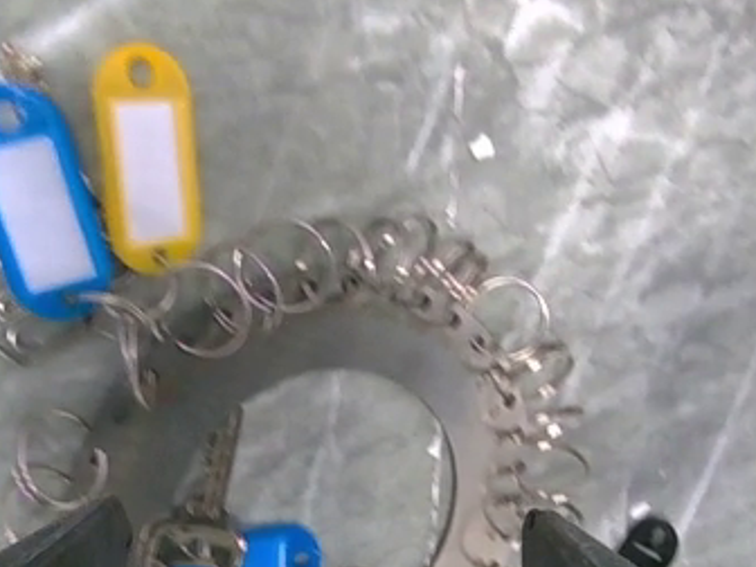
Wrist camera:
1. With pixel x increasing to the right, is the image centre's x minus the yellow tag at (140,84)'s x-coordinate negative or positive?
positive
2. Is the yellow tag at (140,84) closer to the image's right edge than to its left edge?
no
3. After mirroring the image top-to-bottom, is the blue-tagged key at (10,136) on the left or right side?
left
